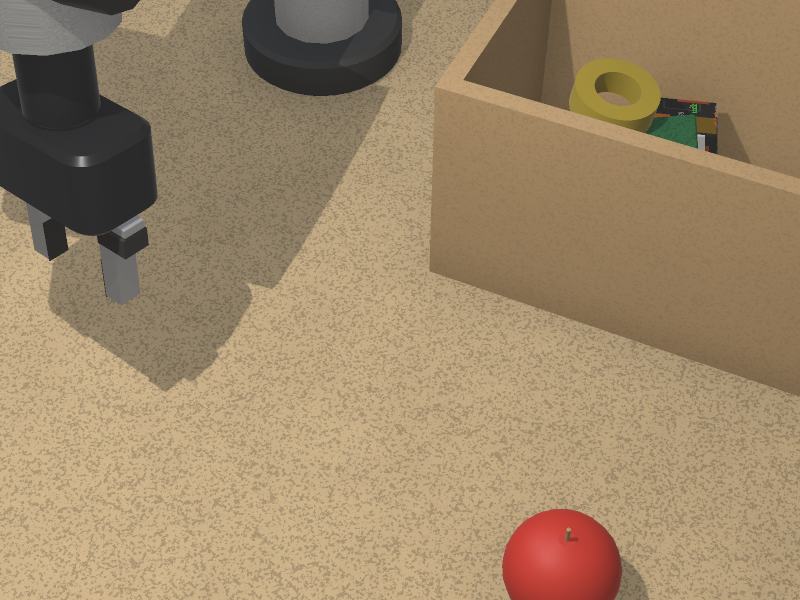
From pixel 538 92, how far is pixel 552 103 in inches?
0.80

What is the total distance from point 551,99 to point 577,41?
0.063 m

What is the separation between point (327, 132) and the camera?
1.073m

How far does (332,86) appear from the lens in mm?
1091

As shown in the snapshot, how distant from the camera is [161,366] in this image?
913 millimetres

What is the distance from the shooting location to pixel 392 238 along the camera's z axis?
99.4cm

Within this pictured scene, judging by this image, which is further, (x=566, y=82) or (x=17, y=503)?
(x=566, y=82)

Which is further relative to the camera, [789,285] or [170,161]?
[170,161]

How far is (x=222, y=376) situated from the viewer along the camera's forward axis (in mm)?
907

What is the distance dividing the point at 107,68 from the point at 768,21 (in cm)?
53.5

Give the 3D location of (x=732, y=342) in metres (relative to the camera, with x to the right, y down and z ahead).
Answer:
(0.219, 0.028, 0.890)

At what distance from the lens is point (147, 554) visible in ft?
2.677

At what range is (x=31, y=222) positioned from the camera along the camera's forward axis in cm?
81.4

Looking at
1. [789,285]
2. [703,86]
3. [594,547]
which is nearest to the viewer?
[594,547]

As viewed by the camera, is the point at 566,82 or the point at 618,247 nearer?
the point at 618,247

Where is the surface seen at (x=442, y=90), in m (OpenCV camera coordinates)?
(0.027, -0.131, 0.845)

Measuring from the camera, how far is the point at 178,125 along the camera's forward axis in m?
1.077

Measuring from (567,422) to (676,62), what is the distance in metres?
0.288

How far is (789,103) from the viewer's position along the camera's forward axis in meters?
0.968

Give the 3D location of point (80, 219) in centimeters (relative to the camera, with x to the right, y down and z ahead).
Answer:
(-17.3, -4.4, 73.2)

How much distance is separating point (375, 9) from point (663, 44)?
26.2 centimetres

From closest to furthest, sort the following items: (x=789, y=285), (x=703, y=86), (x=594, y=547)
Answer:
(x=594, y=547) → (x=789, y=285) → (x=703, y=86)

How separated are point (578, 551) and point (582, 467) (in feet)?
0.388
